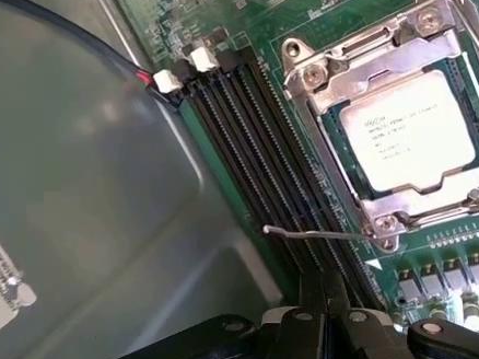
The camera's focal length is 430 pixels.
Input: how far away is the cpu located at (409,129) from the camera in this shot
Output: About 16.4 centimetres
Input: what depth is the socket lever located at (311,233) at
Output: About 20.2 centimetres
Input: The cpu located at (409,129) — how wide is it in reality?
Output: About 4.4 centimetres
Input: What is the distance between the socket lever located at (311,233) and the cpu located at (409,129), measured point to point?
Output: About 6.9 centimetres
